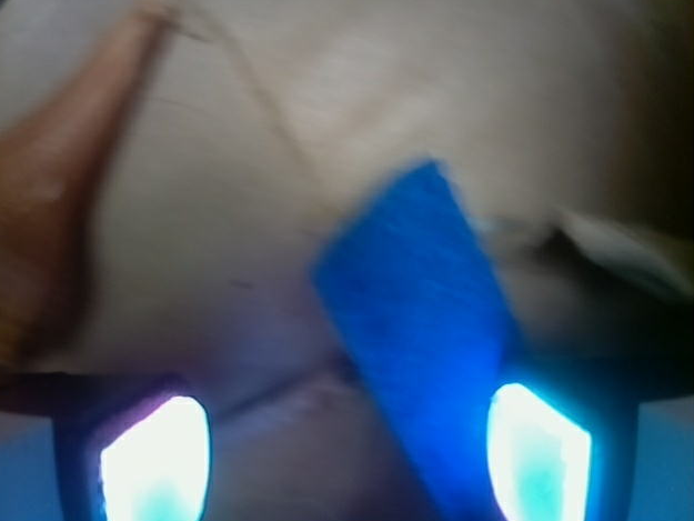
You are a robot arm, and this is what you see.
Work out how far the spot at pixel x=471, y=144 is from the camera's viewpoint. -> 7.2 centimeters
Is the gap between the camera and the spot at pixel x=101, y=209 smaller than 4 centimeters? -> No
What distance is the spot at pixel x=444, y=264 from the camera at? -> 7.4 centimeters
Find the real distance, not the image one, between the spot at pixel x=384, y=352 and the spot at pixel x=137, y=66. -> 7.1 centimeters
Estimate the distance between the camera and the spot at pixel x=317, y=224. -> 7.2 centimeters
